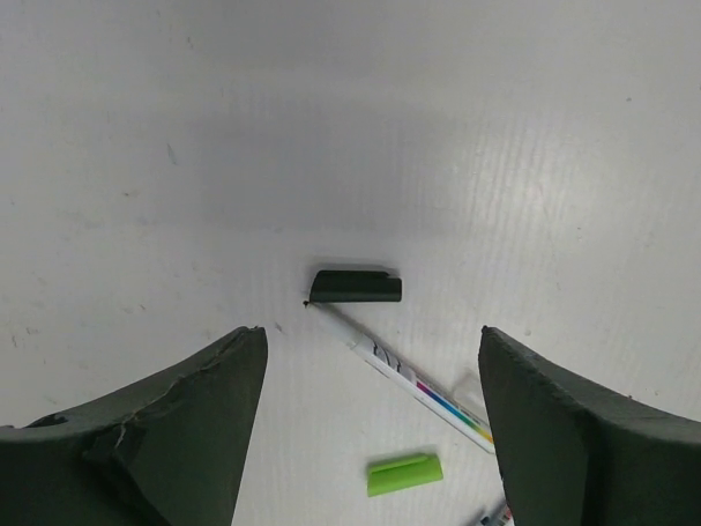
1. Euclidean distance, fingertips → the green cap at x=405, y=474? No need to be exact. Tell me briefly.
That's about 125mm.
2. fingertips to the black pen cap at x=356, y=286 under 79mm?
yes
3. Is the separation between the white pen and the tool tip below 40mm?
no
